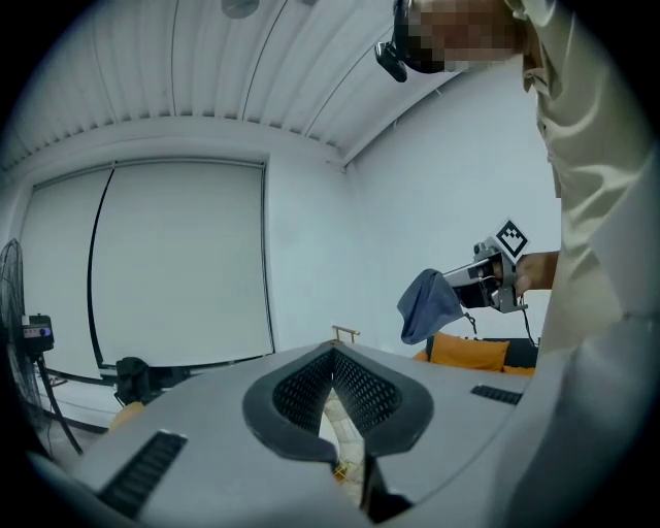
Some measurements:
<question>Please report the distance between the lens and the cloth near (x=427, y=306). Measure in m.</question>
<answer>Approximately 0.26 metres.</answer>
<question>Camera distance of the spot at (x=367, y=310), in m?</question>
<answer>Approximately 1.65 metres.</answer>
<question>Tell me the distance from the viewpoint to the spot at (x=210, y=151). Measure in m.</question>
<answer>Approximately 1.12 metres.</answer>
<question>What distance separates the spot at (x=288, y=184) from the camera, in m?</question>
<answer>Approximately 1.46 metres.</answer>
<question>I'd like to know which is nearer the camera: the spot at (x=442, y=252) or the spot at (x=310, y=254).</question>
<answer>The spot at (x=442, y=252).</answer>
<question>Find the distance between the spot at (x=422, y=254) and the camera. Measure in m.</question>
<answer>Approximately 1.24 metres.</answer>
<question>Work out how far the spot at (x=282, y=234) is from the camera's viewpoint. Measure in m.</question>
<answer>Approximately 1.34 metres.</answer>
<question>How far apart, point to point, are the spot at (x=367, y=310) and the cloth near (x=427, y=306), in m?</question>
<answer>Approximately 1.47 metres.</answer>
